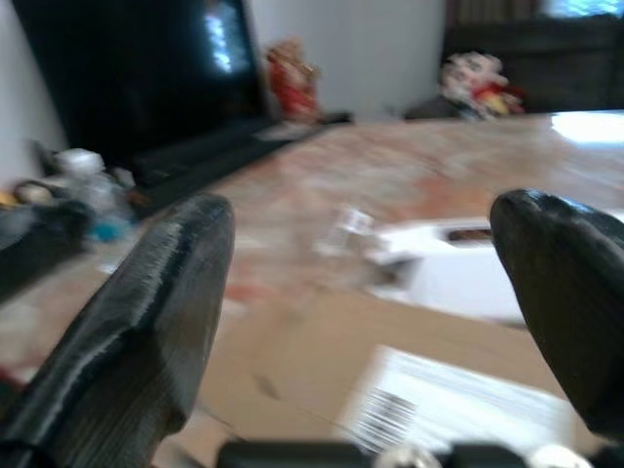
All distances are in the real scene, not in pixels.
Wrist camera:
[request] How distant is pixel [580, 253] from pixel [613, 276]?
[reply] 7 mm
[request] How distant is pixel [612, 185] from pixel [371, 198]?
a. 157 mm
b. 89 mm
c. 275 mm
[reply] c
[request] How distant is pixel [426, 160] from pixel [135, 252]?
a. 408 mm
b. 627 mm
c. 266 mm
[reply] b
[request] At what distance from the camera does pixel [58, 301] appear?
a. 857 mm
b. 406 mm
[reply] b
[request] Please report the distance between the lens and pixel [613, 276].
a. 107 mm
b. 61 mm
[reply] b
